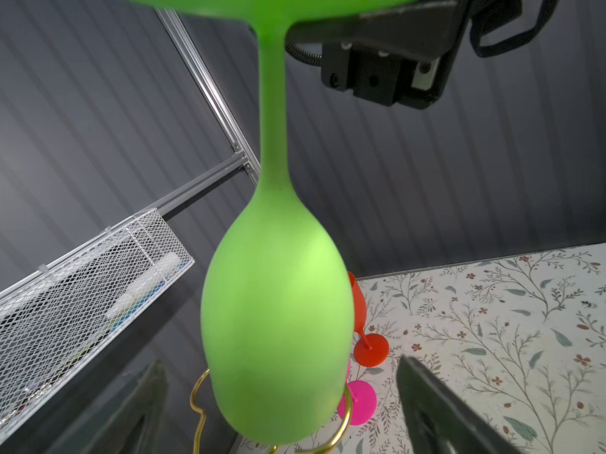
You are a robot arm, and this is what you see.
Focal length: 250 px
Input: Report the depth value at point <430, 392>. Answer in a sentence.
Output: The depth is 3.1 inches.
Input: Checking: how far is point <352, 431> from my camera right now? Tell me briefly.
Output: 17.1 inches or so.
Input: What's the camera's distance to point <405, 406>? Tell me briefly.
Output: About 3.7 inches.
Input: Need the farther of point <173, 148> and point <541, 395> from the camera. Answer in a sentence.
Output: The more distant is point <173, 148>.
